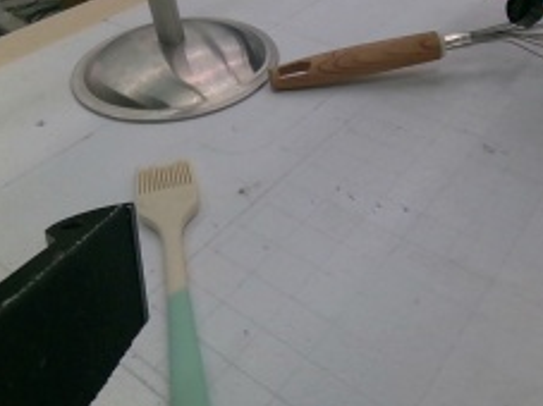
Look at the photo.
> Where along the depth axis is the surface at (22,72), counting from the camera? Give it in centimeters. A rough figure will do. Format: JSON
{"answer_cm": 41}
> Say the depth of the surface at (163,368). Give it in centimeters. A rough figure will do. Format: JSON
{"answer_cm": 22}
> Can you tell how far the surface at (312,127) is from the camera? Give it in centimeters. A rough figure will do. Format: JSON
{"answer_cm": 33}
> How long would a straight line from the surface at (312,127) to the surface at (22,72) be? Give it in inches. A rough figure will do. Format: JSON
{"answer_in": 9}
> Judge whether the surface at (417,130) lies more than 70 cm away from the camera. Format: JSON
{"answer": false}
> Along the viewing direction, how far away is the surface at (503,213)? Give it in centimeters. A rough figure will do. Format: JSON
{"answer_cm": 26}
